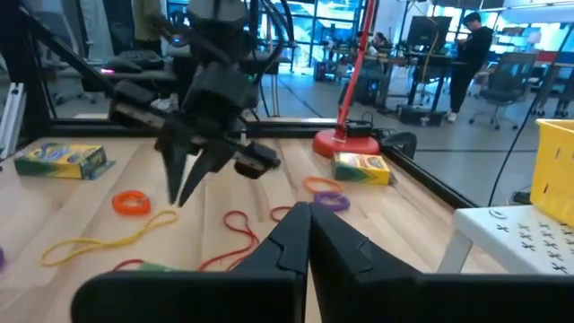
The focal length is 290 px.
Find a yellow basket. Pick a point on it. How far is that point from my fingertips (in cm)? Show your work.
Where the fingertips would meet: pixel (313, 212), depth: about 10.9 cm
Yellow basket: pixel (552, 182), depth: about 18.4 cm
Forward = object depth - fingertip depth = 18.4 - 10.9 = 7.5 cm
Right of the fingertips: about 16.1 cm
Down from the fingertips: about -0.6 cm
Straight-line distance = sqrt(forward^2 + right^2 + down^2) = sqrt(7.5^2 + 16.1^2 + (-0.6)^2) = 17.8 cm
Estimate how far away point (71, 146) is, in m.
0.499
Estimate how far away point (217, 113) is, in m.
0.314
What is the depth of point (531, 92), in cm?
385.1
